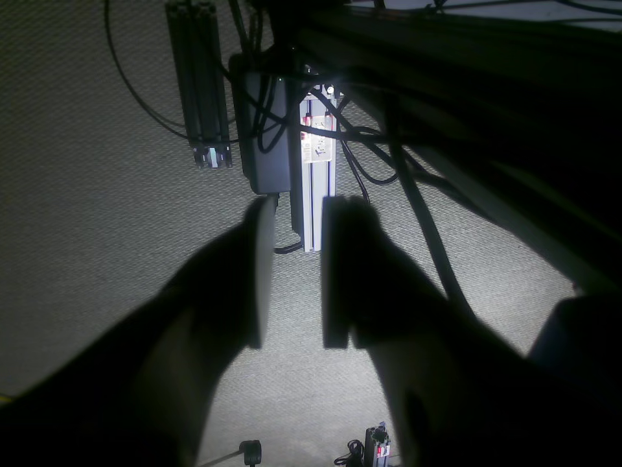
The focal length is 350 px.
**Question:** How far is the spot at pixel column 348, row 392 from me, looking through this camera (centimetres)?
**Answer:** About 105.2 centimetres.

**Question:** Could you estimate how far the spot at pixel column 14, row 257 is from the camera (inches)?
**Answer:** I'd estimate 26.5 inches.

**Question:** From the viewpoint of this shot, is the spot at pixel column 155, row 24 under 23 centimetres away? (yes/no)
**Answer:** no

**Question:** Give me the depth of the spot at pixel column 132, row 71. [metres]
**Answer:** Somewhere near 0.541 metres.

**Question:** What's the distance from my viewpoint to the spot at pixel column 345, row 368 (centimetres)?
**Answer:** The camera is 98.7 centimetres from the spot at pixel column 345, row 368.

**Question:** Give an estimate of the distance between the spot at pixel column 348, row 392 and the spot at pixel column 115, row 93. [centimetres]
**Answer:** The distance is about 95.8 centimetres.

